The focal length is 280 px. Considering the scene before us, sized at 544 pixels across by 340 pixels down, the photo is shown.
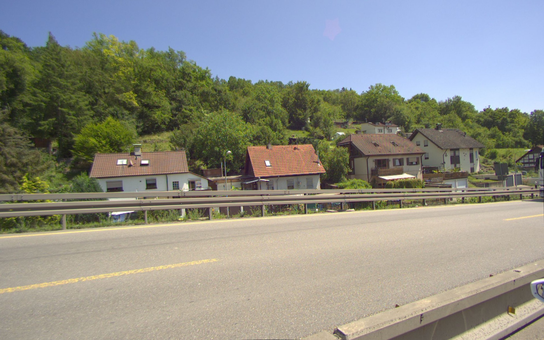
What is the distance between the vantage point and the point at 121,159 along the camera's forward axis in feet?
115

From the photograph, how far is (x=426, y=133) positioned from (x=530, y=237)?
62504 millimetres

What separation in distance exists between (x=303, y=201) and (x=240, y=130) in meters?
37.5

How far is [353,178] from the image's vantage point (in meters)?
39.3

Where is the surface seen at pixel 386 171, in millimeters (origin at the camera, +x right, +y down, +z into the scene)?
(17306, -37, 43159)

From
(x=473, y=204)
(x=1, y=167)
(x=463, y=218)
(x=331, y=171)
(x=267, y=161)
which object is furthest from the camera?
(x=331, y=171)

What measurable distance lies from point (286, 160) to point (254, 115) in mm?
29687

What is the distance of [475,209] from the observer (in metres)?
12.0

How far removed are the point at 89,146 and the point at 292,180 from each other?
29809mm

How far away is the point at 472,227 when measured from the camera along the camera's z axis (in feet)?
26.0

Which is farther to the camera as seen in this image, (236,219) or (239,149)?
(239,149)

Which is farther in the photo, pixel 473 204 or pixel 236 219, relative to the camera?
pixel 473 204

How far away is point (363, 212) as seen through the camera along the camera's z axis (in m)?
10.7

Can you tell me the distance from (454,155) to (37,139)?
8042 centimetres

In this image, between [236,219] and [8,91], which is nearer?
[236,219]

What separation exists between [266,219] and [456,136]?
70196mm

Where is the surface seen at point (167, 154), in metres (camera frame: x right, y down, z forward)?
(-14.29, -2.30, 37.58)

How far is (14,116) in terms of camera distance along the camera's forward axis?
54.3 metres

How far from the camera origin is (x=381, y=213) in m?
10.4

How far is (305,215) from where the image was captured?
9.59 metres

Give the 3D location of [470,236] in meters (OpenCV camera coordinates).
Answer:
(4.76, 1.50, 6.75)

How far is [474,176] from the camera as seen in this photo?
55600mm

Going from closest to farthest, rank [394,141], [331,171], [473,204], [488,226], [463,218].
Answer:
[488,226] < [463,218] < [473,204] < [331,171] < [394,141]
